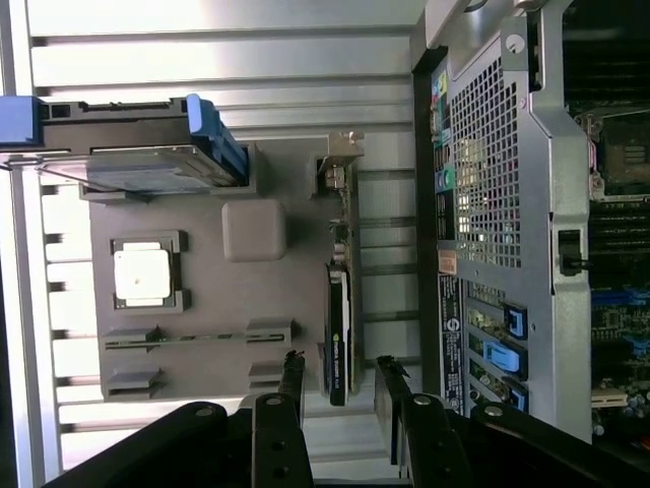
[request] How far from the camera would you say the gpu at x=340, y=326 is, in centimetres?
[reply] Approx. 25.6 cm.
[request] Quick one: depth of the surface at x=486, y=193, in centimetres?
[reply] Approx. 23.2 cm.
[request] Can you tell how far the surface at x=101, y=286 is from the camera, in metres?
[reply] Approx. 0.321 m.
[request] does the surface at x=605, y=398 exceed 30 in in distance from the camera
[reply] Nope.
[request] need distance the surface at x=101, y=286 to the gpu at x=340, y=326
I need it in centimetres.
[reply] Approx. 20.3 cm.
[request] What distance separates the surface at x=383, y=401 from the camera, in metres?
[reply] Approx. 0.126 m.
